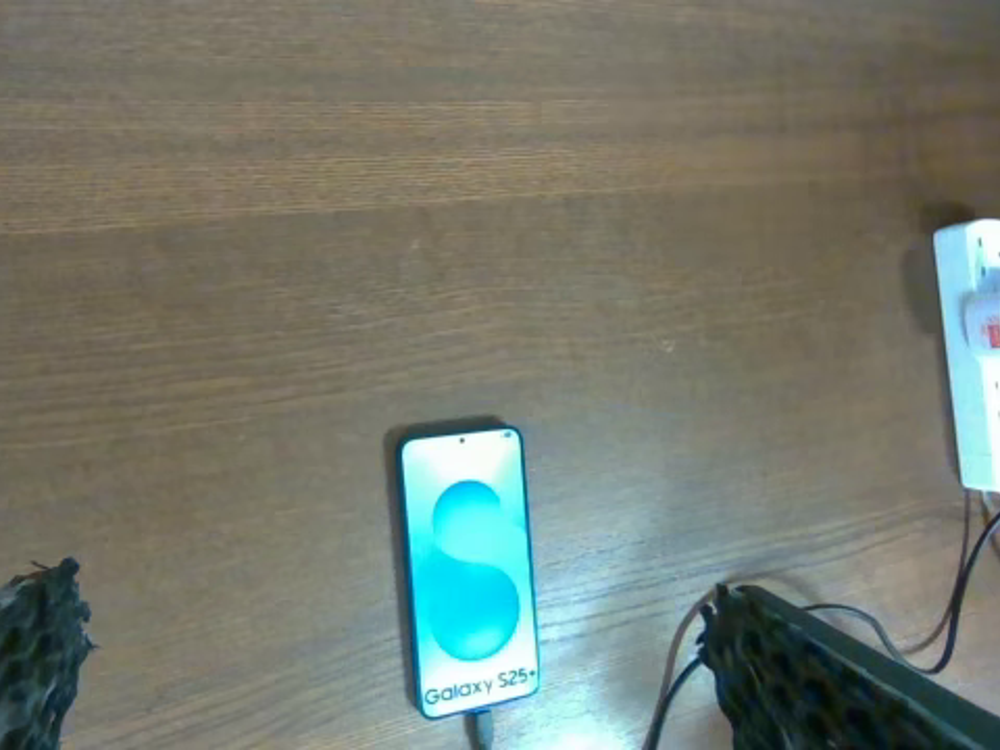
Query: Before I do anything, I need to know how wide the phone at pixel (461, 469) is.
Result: 2.9 inches
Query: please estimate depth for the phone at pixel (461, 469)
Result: 14.9 inches
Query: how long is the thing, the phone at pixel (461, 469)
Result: 6.1 inches
